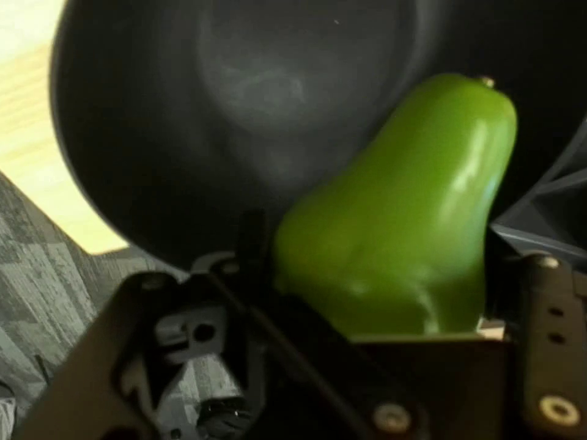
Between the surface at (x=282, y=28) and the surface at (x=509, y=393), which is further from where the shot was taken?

the surface at (x=282, y=28)

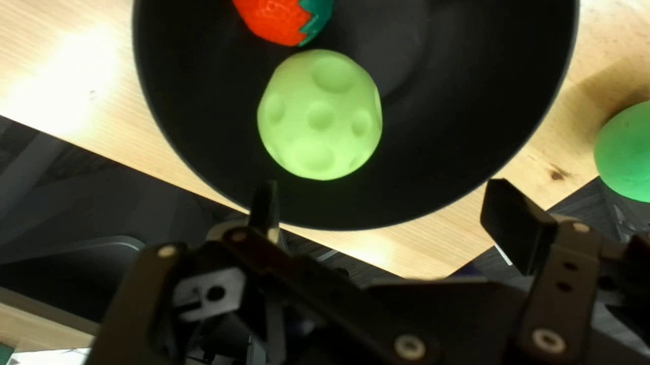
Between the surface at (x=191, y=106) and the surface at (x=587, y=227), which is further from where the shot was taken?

the surface at (x=191, y=106)

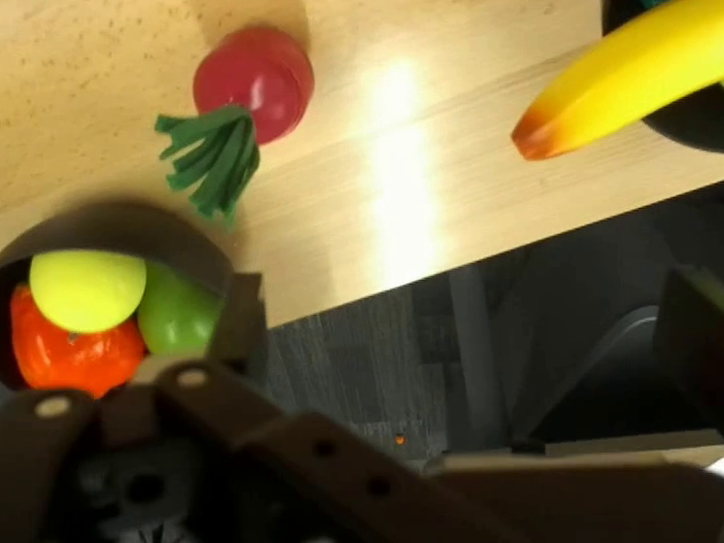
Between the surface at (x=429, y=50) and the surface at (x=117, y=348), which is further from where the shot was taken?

the surface at (x=117, y=348)

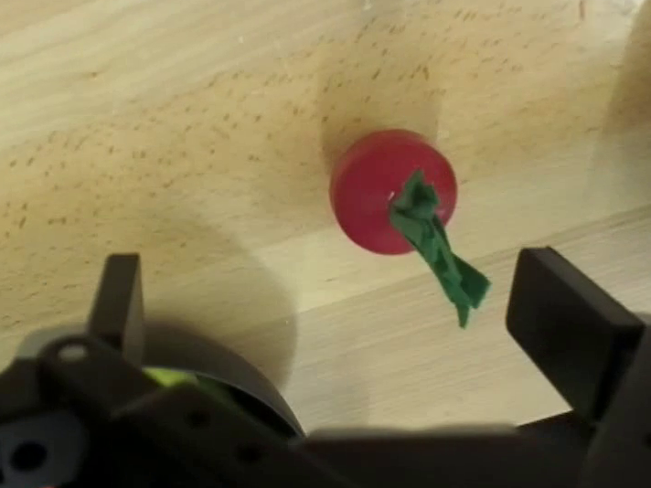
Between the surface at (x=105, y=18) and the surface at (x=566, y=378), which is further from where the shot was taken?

the surface at (x=105, y=18)

